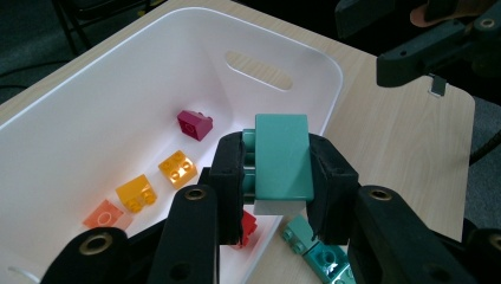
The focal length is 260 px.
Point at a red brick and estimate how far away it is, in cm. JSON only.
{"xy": [248, 227], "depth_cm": 25.5}
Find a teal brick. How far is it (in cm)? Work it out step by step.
Position in the image: (282, 156)
Edge pixels: (254, 164), (310, 164)
Span in the image = 310 - 254 = 56 px
True span ≈ 1.8 cm
Distance from the camera = focal length * true span / span in the image = 260 * 1.8 / 56 = 8.4 cm
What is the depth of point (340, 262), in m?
0.254
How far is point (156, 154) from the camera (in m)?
0.320
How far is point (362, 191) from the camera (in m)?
0.061
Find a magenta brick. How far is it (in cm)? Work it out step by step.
Position in the image: (195, 124)
Edge pixels: (178, 117), (208, 131)
Span in the image = sqrt((208 - 178)^2 + (131 - 117)^2) = 33 px
True span ≈ 4.2 cm
Distance from the camera = focal length * true span / span in the image = 260 * 4.2 / 33 = 33.1 cm
